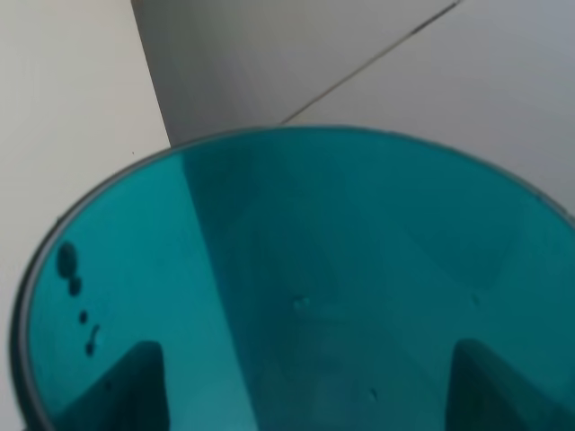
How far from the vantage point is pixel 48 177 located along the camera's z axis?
1.169 ft

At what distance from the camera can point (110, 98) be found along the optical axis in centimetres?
43.9

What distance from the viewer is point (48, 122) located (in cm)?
37.7

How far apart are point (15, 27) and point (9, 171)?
0.402ft

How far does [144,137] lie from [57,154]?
3.61 inches

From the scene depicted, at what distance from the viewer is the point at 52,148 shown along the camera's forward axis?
0.370m

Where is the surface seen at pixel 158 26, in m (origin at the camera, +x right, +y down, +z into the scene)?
(-0.152, -0.221, 0.640)

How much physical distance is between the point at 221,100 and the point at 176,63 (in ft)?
0.226

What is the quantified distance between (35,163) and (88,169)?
0.133 feet

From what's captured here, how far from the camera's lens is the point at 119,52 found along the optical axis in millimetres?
474

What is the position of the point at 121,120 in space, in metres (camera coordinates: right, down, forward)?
(-0.133, -0.077, 0.438)

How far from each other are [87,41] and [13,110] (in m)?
0.117

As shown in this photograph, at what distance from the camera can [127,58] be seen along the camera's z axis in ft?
1.575

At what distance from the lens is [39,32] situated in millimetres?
406

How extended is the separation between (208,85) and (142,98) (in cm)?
15.2

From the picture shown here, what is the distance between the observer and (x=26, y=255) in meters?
0.320

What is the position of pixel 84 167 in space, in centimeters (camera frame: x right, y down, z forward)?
(-14.3, -3.5, 38.5)

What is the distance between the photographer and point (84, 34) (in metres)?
0.448
